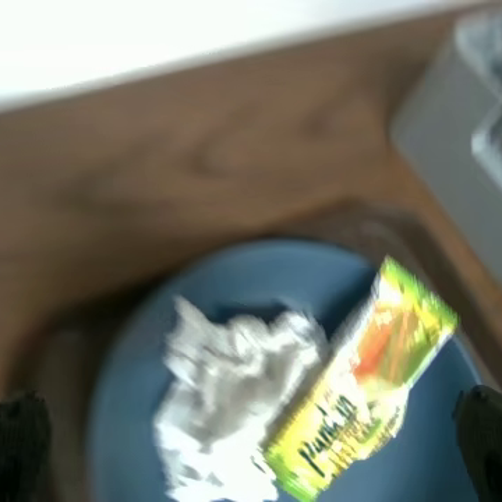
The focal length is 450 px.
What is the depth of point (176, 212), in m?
0.334
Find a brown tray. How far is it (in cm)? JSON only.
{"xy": [375, 230], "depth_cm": 34.6}
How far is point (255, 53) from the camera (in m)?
0.422
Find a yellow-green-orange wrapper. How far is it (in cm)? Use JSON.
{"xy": [345, 420], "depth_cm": 24.4}
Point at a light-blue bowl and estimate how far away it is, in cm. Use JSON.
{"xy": [264, 278], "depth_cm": 27.4}
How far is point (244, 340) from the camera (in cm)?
25.6
